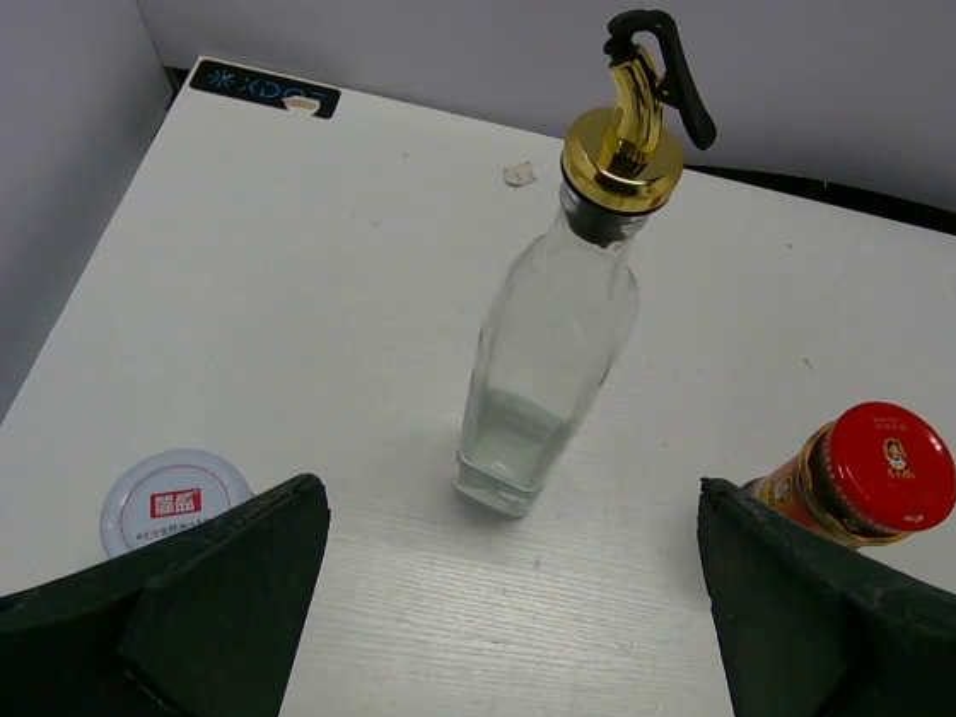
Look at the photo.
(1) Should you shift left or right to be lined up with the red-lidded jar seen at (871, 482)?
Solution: right
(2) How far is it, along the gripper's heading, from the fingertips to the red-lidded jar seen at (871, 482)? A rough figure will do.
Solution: ~9 centimeters
